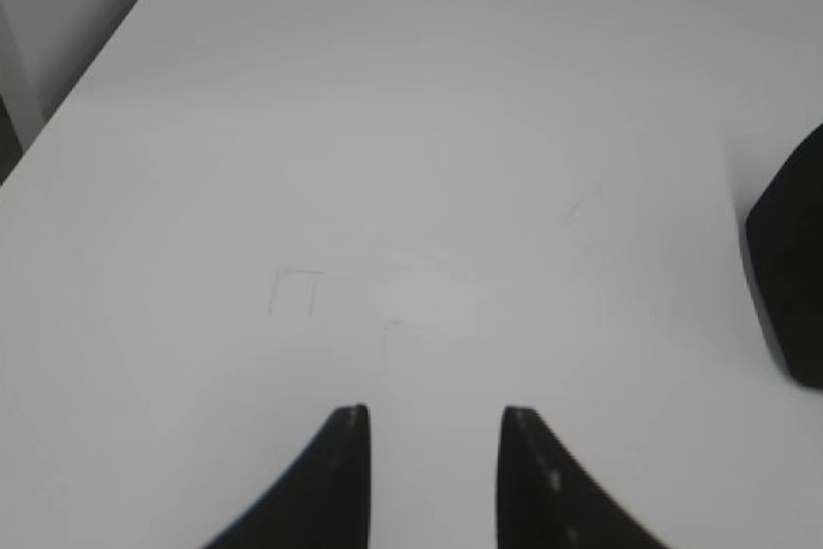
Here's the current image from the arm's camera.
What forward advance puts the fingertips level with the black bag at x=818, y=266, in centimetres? 20.3 centimetres.
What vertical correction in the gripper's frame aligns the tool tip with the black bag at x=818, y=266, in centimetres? Down 3.7 centimetres.
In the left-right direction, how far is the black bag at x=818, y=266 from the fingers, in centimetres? Right 17.7 centimetres.
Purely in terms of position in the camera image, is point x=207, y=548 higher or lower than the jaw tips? Lower.
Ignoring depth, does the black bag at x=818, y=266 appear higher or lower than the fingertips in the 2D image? Higher.
